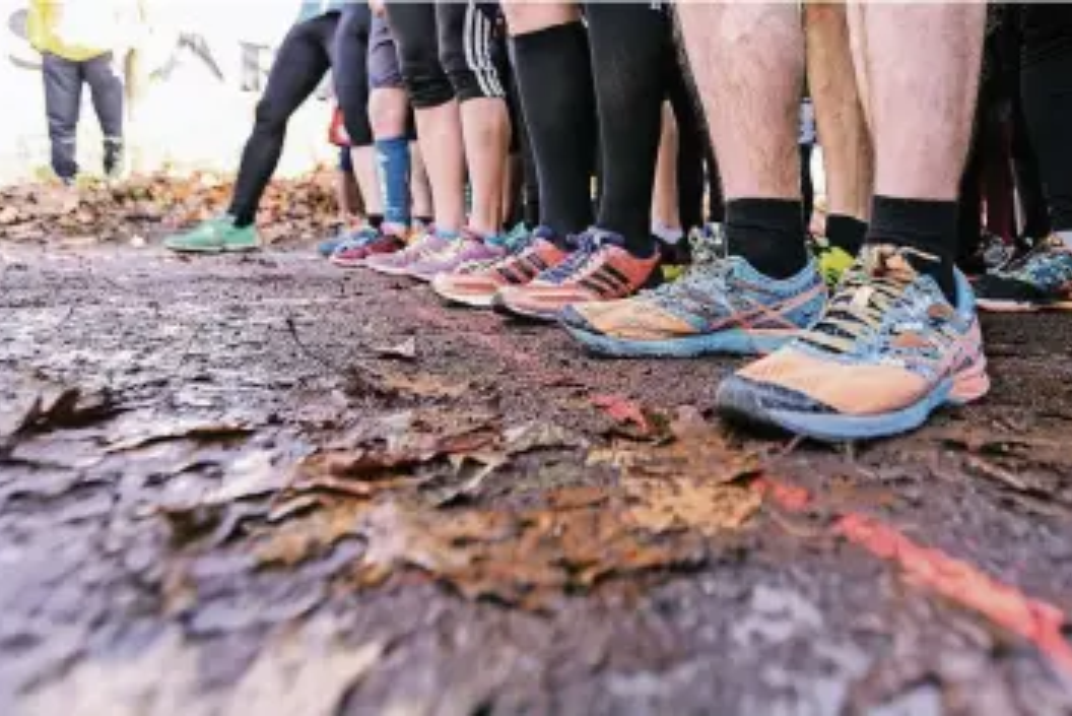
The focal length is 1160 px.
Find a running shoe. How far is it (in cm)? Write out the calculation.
Position in the image: (869, 358)
Edges: (726, 418), (976, 315)
Size in pixels = √((976 − 726)² + (418 − 315)²) = 270 px
Physical size ≈ 23.1 cm
Depth = focal length × physical size ÷ size in pixels = 1160 × 23.1 ÷ 270 = 99.2 cm
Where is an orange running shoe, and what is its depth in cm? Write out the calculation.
Position in the image: (580, 278)
Edges: (494, 309), (656, 254)
Size in pixels = √((656 − 494)² + (309 − 254)²) = 171 px
Physical size ≈ 23.2 cm
Depth = focal length × physical size ÷ size in pixels = 1160 × 23.2 ÷ 171 = 157.4 cm
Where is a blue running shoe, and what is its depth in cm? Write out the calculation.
Position in the image: (701, 312)
Edges: (571, 330), (823, 297)
Size in pixels = √((823 − 571)² + (330 − 297)²) = 254 px
Physical size ≈ 28.9 cm
Depth = focal length × physical size ÷ size in pixels = 1160 × 28.9 ÷ 254 = 132.0 cm
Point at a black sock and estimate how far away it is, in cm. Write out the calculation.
Position in the image: (558, 120)
Edges: (549, 28), (571, 233)
Size in pixels = √((571 − 549)² + (233 − 28)²) = 206 px
Physical size ≈ 30.9 cm
Depth = focal length × physical size ÷ size in pixels = 1160 × 30.9 ÷ 206 = 174.0 cm
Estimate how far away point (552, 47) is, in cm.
171.9
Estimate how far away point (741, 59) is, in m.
1.26
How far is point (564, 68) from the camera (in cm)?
173.0
